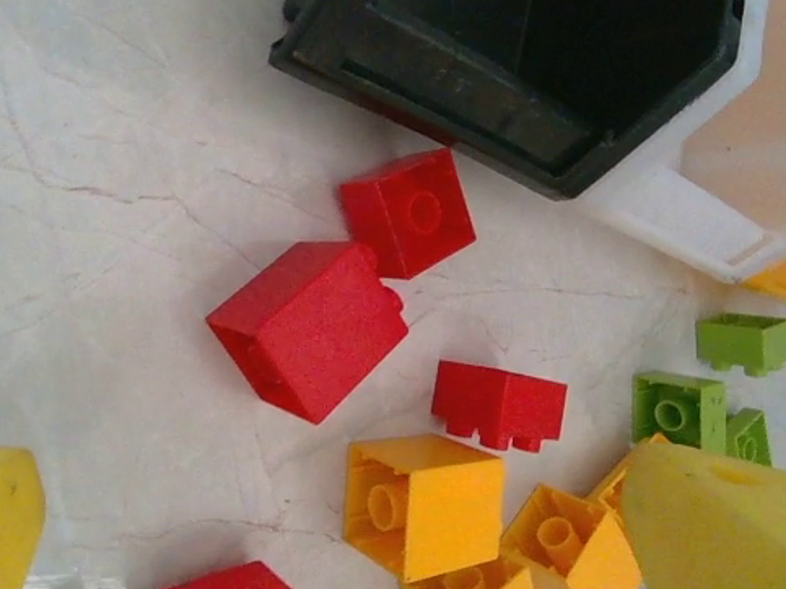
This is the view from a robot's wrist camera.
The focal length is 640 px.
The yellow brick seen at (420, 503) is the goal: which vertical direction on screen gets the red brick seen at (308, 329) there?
down
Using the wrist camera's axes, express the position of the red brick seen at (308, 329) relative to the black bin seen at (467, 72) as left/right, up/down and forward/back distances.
4.4 cm to the left, 6.9 cm down and 1.5 cm back
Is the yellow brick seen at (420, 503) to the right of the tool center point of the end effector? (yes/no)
yes
